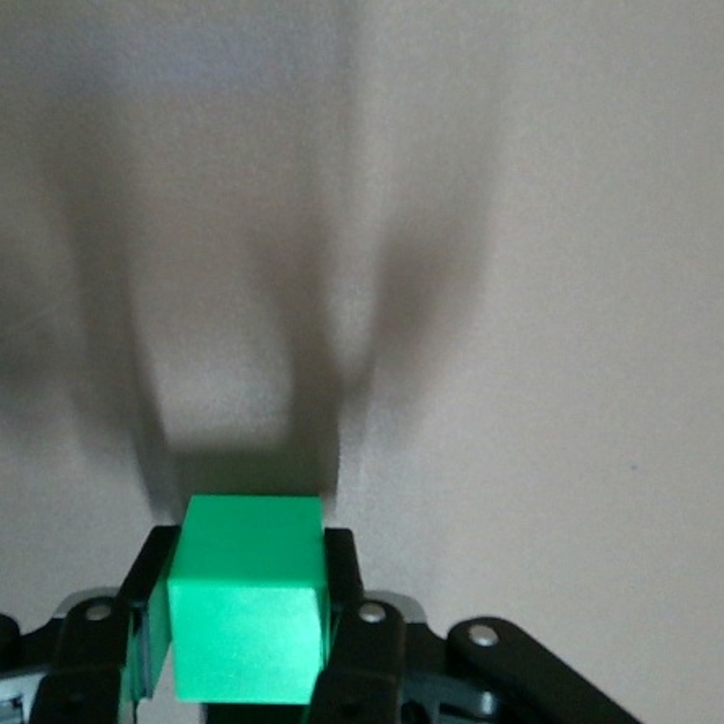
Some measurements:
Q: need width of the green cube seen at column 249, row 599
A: 0.03 m
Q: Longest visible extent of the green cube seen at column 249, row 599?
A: 0.05 m
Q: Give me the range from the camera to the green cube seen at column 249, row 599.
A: 0.13 m
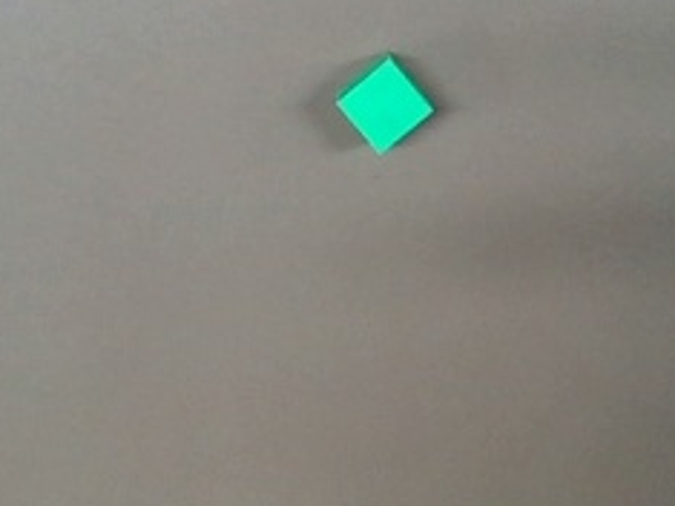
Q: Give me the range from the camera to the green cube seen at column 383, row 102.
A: 0.55 m
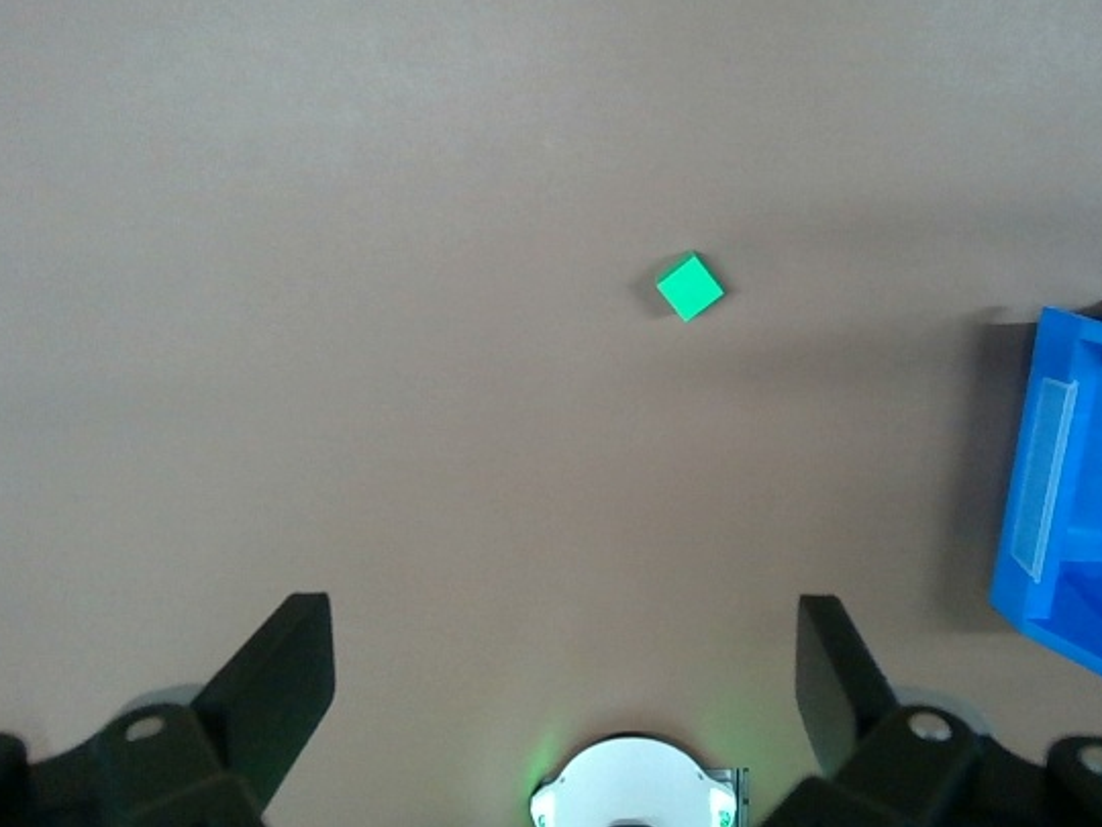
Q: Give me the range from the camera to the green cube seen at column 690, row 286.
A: 0.56 m
